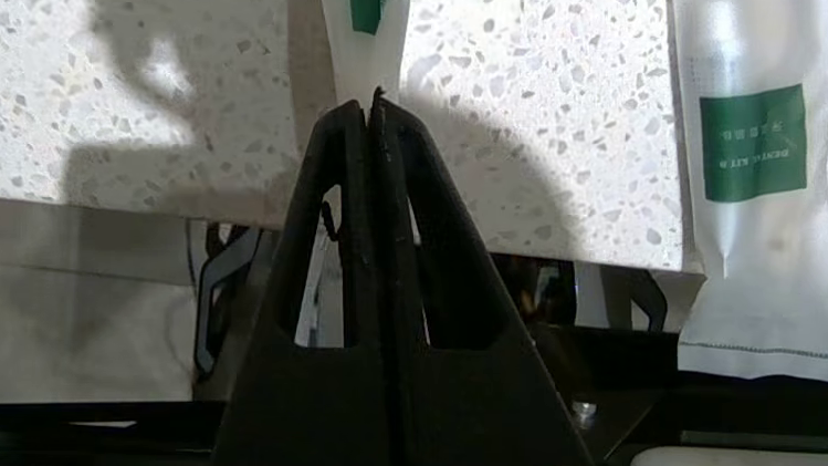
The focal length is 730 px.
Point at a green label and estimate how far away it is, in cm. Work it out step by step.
Position in the image: (752, 123)
Endpoints: (703, 152), (805, 138)
Apparent size = √((805 − 703)² + (152 − 138)²) = 103 px
Real size ≈ 2.5 cm
Distance from the camera = focal length × real size / apparent size = 730 × 2.5 / 103 = 17.7 cm
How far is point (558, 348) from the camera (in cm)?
36.0
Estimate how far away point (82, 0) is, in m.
0.184
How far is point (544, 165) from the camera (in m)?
0.201
